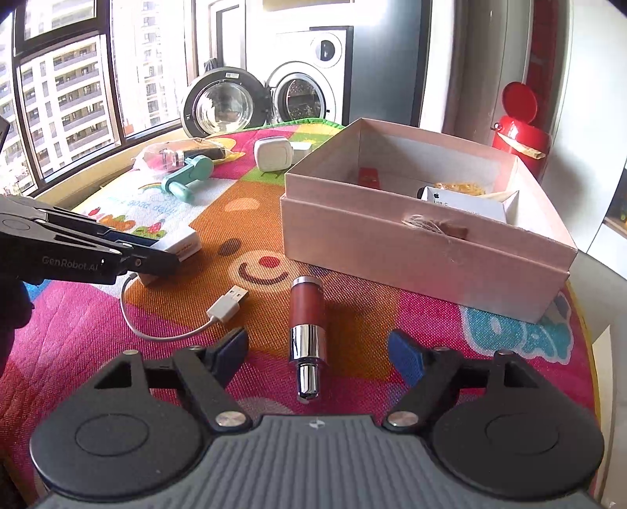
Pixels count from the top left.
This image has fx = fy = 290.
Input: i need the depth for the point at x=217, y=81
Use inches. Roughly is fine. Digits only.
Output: 50
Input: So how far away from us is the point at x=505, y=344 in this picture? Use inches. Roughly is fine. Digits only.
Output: 6
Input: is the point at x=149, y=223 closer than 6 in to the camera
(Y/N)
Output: N
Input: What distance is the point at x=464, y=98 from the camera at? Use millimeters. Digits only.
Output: 1057
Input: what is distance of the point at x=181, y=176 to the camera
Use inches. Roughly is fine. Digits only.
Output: 12
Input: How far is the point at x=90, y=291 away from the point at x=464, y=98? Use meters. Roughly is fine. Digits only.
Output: 1.46
